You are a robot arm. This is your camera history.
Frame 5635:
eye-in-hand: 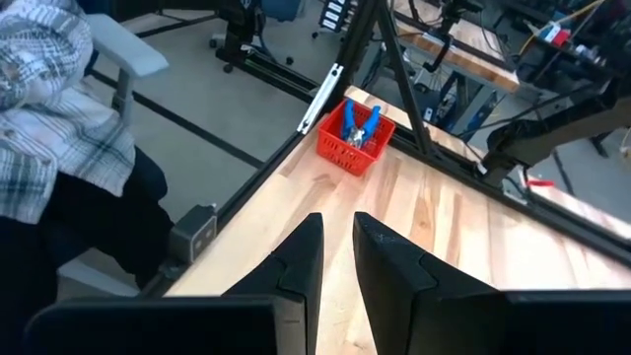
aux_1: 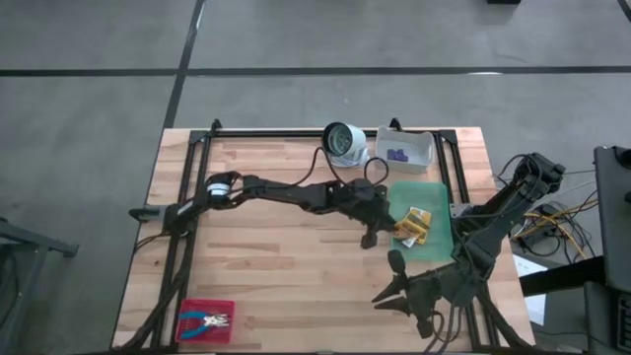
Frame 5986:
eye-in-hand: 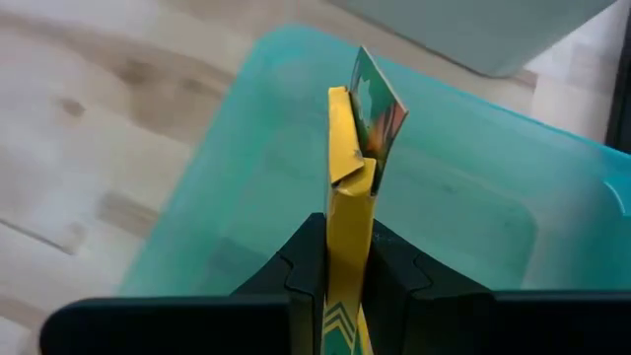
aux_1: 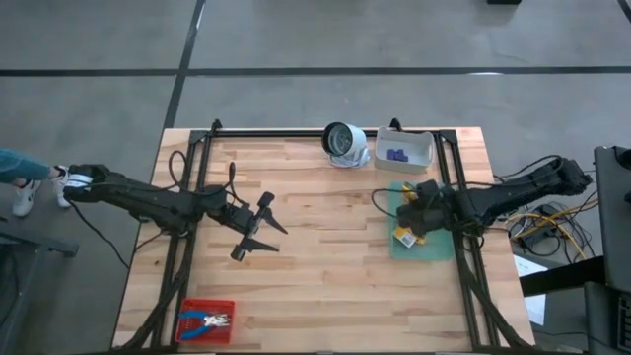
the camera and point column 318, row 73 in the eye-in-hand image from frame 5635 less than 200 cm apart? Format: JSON {"result": false}
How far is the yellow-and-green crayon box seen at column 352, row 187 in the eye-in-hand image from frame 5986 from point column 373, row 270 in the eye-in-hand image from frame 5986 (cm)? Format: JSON {"result_cm": 2.5}
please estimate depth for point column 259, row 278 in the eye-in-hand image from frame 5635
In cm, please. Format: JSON {"result_cm": 6.4}
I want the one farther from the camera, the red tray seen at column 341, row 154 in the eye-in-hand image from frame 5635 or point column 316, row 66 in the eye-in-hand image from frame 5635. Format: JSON {"result": "point column 316, row 66 in the eye-in-hand image from frame 5635"}
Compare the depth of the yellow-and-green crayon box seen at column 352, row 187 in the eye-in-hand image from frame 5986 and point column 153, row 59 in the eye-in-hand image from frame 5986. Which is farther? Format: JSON {"result": "point column 153, row 59 in the eye-in-hand image from frame 5986"}
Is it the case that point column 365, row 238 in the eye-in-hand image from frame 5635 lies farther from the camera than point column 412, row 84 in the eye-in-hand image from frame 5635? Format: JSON {"result": false}
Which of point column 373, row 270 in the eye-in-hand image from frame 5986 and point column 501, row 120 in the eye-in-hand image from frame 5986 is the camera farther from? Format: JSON {"result": "point column 501, row 120 in the eye-in-hand image from frame 5986"}
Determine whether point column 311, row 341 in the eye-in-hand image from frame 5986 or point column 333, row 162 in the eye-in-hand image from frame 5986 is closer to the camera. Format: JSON {"result": "point column 311, row 341 in the eye-in-hand image from frame 5986"}
